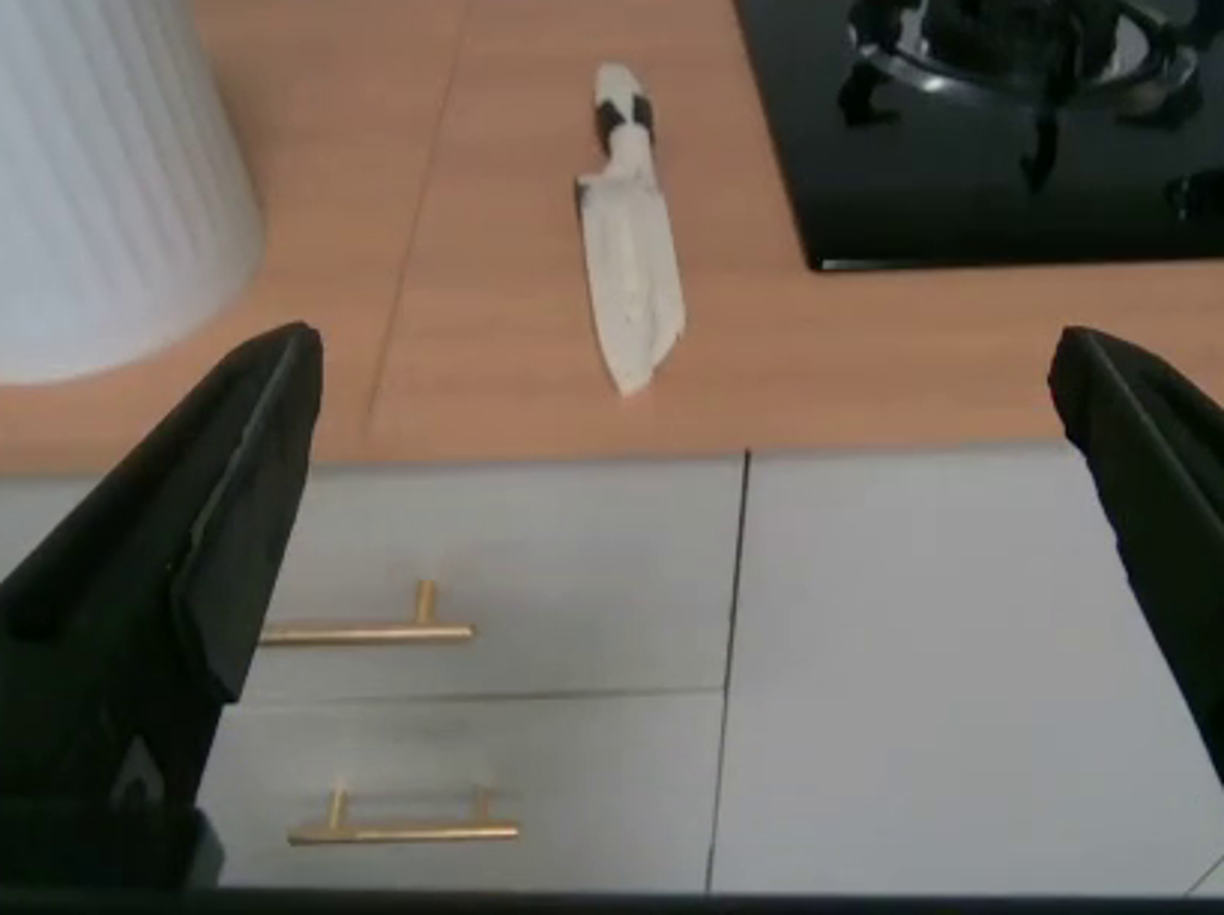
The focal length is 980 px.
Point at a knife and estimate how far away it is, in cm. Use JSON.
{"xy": [620, 201], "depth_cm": 46.4}
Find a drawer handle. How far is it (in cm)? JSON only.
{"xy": [423, 632], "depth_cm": 52.7}
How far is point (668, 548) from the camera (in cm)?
50.3
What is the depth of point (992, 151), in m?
0.515
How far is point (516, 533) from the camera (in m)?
0.484
